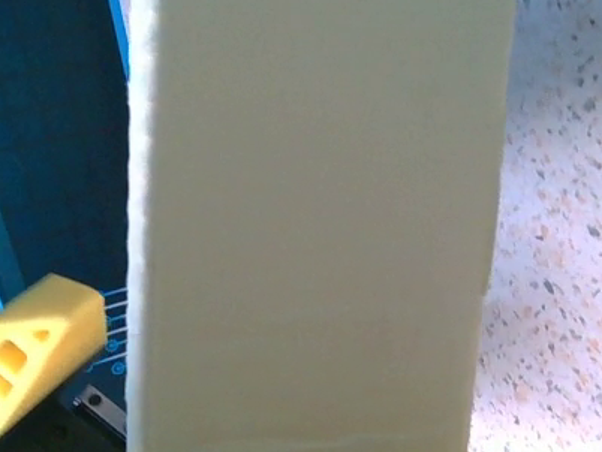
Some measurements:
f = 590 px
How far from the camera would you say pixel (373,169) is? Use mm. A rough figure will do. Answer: about 65 millimeters
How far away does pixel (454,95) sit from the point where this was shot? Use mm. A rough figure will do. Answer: about 67 millimeters
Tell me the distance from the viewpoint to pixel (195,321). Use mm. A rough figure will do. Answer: about 61 millimeters
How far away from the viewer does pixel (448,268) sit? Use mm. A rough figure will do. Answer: about 68 millimeters
